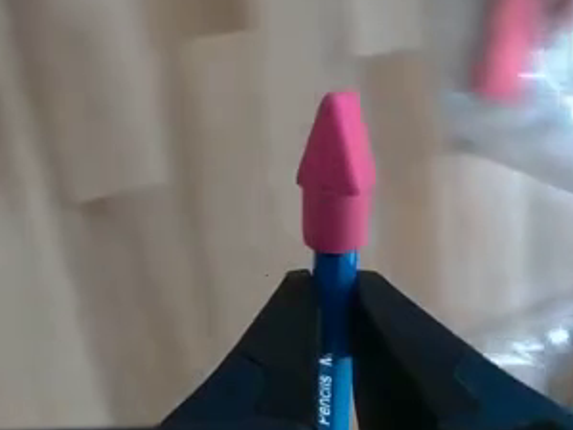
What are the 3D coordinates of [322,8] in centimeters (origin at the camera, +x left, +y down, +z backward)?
(-1.4, -8.2, -24.6)

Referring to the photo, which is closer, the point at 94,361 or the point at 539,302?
the point at 94,361

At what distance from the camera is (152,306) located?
24.4 cm

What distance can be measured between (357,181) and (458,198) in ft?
0.726

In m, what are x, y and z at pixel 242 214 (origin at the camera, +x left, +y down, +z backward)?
(0.018, -0.001, -0.252)

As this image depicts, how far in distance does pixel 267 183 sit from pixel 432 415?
0.196 meters

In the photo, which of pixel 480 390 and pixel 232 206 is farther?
pixel 232 206

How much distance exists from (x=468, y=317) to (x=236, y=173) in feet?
0.505

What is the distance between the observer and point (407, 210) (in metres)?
0.290

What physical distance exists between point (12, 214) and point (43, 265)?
0.022 m

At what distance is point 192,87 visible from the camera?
0.756 ft

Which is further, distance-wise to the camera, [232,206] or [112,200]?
[232,206]

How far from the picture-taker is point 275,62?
0.243 meters

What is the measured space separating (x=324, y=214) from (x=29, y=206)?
0.152 m

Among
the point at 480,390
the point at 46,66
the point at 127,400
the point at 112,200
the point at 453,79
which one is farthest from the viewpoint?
the point at 453,79

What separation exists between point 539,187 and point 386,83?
0.114 m

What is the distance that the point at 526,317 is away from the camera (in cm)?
34.5

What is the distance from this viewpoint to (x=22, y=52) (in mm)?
202

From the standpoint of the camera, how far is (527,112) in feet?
1.013

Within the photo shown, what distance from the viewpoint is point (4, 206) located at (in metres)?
0.211

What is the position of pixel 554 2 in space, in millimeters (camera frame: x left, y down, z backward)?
(-130, -103, -299)

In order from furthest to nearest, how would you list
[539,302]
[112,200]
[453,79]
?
[539,302] → [453,79] → [112,200]

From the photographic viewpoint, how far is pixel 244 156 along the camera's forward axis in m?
0.246
